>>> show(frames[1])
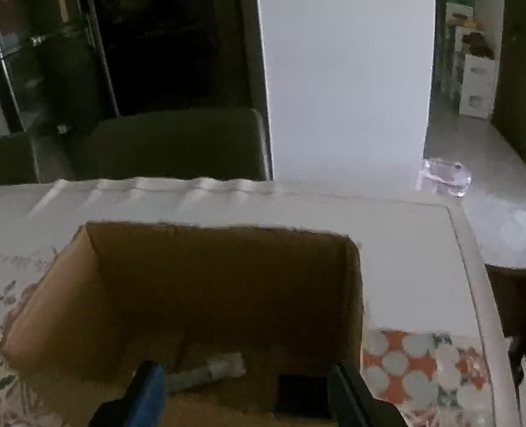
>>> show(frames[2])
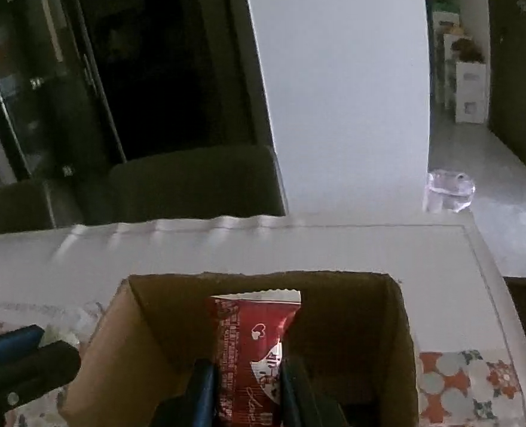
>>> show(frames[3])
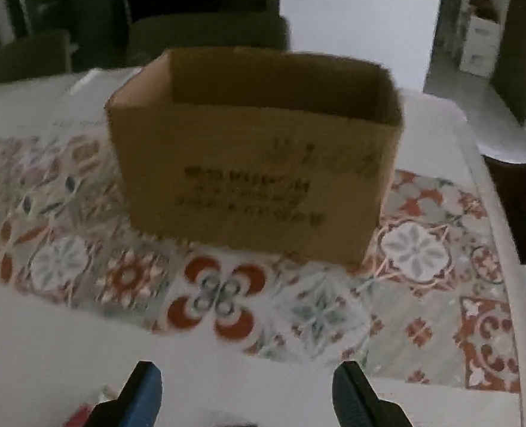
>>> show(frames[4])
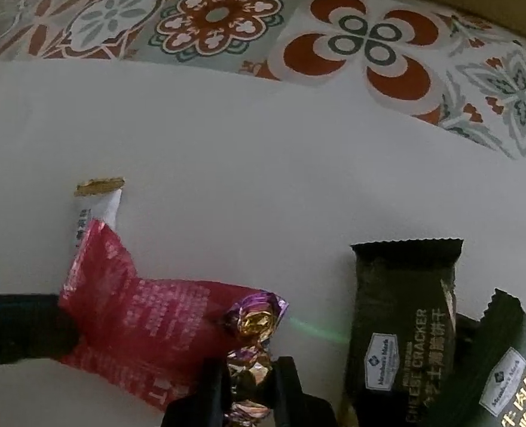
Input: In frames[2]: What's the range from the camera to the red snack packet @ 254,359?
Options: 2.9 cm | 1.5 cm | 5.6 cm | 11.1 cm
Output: 11.1 cm
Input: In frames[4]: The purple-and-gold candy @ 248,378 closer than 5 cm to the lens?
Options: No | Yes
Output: No
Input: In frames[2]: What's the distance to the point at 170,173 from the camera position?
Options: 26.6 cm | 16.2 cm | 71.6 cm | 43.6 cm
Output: 71.6 cm
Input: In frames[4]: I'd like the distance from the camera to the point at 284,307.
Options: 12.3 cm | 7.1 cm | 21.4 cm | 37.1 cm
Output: 12.3 cm
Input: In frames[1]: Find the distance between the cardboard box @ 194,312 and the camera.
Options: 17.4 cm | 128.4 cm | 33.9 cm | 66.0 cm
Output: 33.9 cm
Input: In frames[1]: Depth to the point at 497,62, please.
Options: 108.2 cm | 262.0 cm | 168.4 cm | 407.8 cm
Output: 262.0 cm
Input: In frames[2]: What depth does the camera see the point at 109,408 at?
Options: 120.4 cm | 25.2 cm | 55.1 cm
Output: 25.2 cm
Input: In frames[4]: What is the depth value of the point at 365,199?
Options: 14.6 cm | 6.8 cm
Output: 14.6 cm
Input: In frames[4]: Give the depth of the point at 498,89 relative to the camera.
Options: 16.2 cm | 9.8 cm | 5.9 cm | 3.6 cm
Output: 16.2 cm
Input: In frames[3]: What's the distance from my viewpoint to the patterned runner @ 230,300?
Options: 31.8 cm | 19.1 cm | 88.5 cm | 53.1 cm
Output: 31.8 cm
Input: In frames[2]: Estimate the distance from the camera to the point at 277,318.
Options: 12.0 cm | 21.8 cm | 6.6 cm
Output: 12.0 cm
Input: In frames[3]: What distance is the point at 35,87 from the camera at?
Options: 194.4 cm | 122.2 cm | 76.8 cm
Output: 76.8 cm
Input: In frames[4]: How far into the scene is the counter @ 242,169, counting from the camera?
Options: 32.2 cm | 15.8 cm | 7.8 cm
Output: 15.8 cm
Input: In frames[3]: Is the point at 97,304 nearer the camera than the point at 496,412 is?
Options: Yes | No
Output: No
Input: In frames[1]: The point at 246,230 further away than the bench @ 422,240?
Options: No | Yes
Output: No
